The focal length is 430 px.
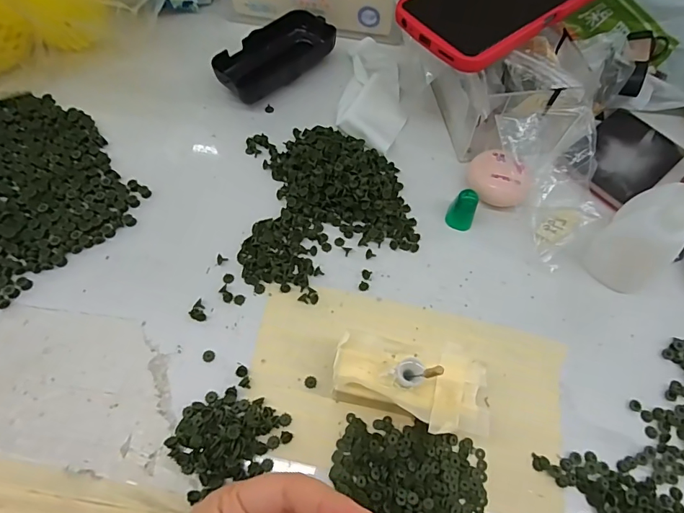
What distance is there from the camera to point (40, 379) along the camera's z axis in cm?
26.8

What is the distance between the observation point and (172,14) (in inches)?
16.36

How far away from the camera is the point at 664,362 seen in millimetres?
277

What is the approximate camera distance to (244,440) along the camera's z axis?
0.807ft

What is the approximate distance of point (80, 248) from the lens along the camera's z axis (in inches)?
12.04

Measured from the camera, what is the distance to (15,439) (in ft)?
0.83

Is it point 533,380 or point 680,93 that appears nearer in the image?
point 533,380

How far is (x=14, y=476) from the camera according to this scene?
0.24 metres

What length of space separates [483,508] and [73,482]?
0.23 metres

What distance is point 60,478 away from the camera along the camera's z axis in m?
0.24

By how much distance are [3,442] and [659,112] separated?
561mm

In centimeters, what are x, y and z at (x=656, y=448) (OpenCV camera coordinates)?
(19.1, 11.6, 25.1)

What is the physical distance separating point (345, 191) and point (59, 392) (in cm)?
21.9

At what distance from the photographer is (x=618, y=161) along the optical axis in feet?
1.14

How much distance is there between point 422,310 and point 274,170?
0.15 meters

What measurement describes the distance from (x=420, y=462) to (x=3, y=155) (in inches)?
14.40

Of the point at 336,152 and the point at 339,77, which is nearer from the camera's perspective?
the point at 336,152

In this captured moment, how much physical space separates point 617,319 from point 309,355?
214mm

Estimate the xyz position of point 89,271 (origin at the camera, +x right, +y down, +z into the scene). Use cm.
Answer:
(-17.1, 1.0, 30.1)

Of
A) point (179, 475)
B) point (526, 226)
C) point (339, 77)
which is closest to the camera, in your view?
point (179, 475)

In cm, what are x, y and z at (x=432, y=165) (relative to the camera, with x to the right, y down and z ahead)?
(7.4, -7.5, 34.9)

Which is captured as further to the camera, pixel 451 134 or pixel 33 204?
pixel 451 134

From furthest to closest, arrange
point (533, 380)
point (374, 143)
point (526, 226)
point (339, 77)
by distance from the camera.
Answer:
point (339, 77) → point (374, 143) → point (526, 226) → point (533, 380)
